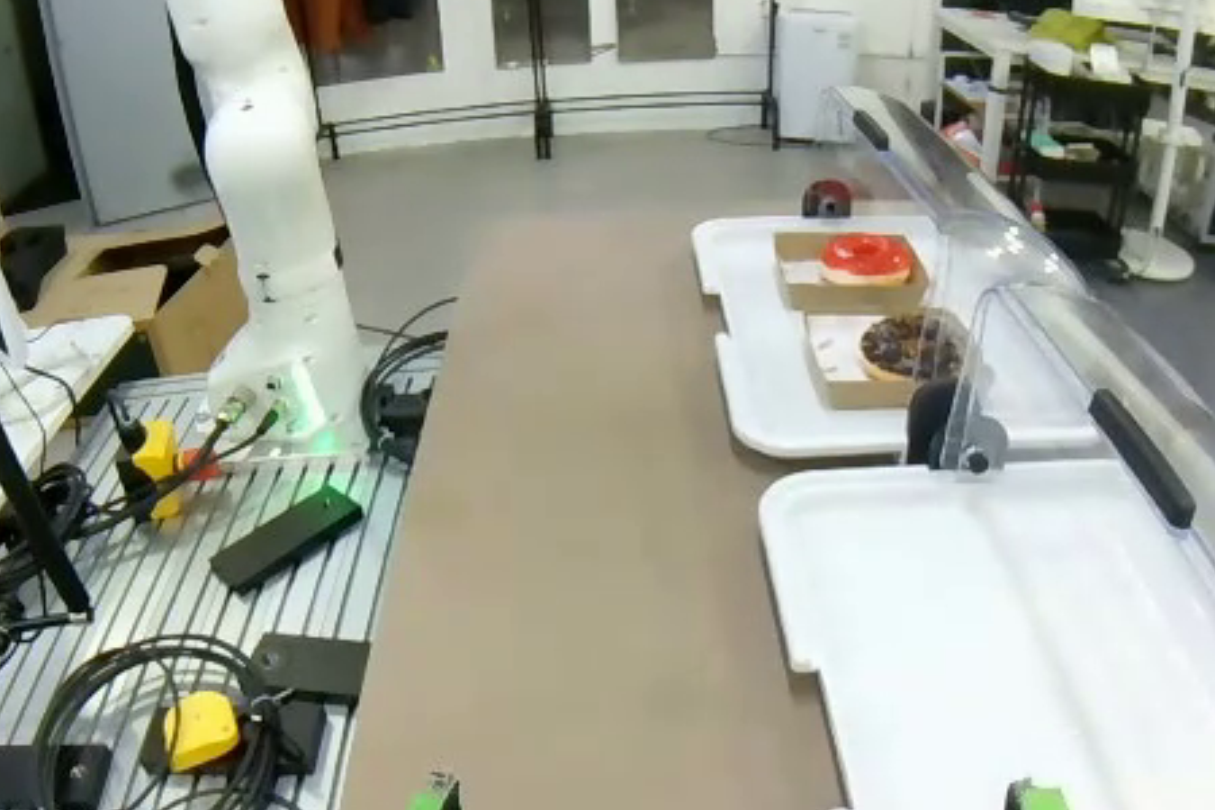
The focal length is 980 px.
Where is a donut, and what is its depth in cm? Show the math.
Pixel: (857, 260)
Endpoints: (822, 260), (911, 260)
Size in pixels = 911 - 822 = 89 px
True size ≈ 9.0 cm
Distance from the camera = focal length × true size / size in pixels = 980 × 9.0 / 89 = 99.1 cm
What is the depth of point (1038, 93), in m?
2.70
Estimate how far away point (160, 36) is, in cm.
316.0
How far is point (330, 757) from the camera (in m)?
0.71
